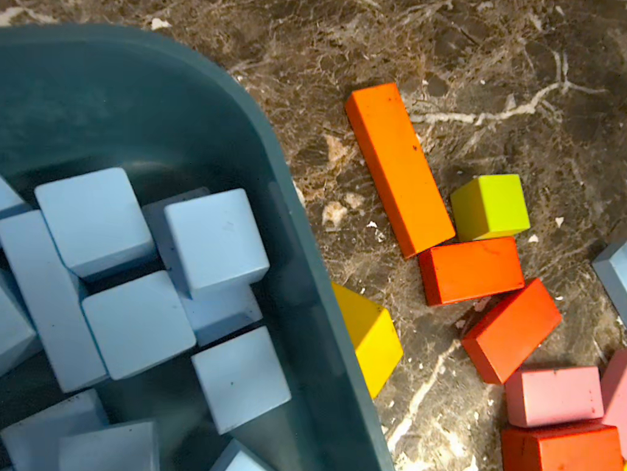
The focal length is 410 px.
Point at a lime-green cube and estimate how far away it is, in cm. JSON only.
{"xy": [487, 203], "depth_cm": 22.4}
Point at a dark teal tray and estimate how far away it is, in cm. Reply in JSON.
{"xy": [66, 102], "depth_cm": 14.6}
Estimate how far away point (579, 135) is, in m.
0.305
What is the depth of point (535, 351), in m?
0.257
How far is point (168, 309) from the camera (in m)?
0.154
